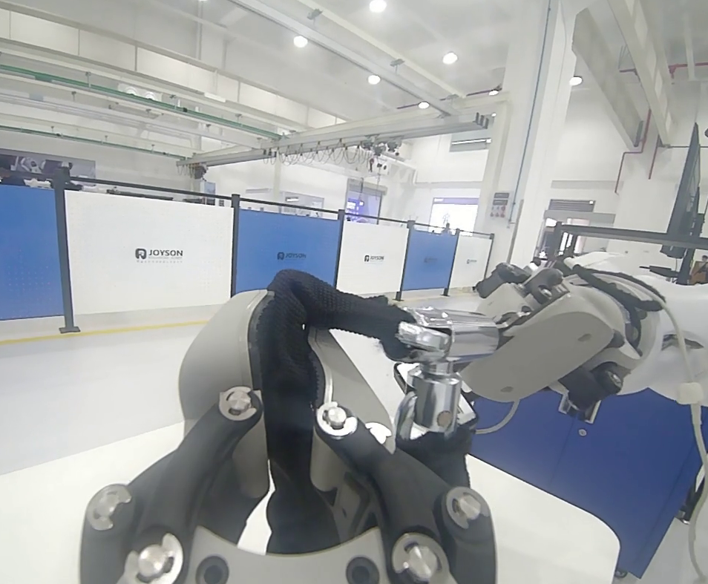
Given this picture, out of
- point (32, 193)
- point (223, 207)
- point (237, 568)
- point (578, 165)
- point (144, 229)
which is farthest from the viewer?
point (578, 165)

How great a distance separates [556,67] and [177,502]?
607.8 centimetres

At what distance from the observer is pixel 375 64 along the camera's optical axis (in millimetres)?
5293

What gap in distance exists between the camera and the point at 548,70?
15.711 feet

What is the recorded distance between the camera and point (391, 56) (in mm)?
5219

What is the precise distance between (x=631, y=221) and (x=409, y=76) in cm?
460.4

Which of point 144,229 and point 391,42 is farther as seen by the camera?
point 391,42

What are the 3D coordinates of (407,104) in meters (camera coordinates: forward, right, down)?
(7.086, 0.956, -3.458)

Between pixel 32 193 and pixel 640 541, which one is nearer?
pixel 640 541

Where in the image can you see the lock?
[453,342]

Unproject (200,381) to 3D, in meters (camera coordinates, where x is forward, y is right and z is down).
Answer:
(0.100, -0.046, 0.027)

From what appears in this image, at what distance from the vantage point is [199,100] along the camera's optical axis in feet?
18.73

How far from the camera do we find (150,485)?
0.07 metres

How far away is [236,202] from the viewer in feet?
10.90

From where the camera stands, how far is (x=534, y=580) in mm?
375

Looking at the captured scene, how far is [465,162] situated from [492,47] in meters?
1.66

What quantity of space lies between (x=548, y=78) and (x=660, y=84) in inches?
102.26

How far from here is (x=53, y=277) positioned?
228.5 centimetres
